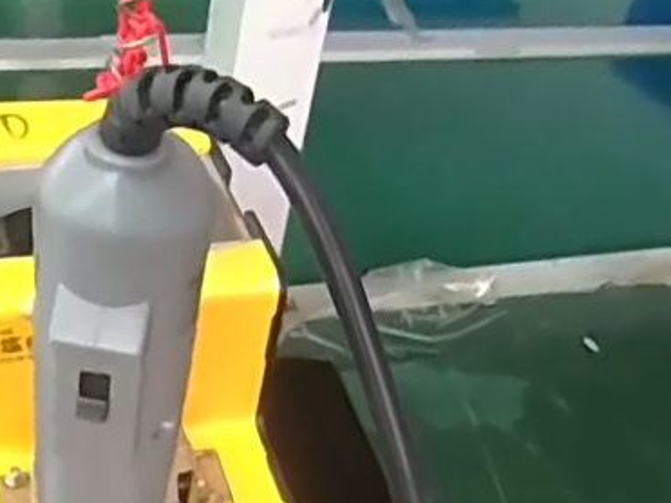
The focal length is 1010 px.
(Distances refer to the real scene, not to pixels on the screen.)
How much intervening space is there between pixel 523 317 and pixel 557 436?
0.083 metres

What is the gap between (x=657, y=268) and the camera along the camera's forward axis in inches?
24.81

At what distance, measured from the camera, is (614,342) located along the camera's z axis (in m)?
0.576

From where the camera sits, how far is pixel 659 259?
0.636 m

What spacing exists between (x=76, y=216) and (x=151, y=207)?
0.013 metres

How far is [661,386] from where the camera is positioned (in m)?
0.554

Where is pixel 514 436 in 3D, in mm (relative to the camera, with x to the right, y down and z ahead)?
(84, 89, 496)

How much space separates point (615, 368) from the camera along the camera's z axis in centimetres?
56.2

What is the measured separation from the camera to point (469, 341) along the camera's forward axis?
54.8cm

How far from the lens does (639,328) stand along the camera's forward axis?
586 mm

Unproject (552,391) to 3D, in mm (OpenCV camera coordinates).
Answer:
(110, 72, 537)

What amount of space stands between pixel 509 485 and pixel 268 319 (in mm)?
195

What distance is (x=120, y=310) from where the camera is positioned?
17.5 cm

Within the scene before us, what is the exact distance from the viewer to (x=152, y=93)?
15.5 centimetres

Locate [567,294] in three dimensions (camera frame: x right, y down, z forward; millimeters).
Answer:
(129, 24, 591)
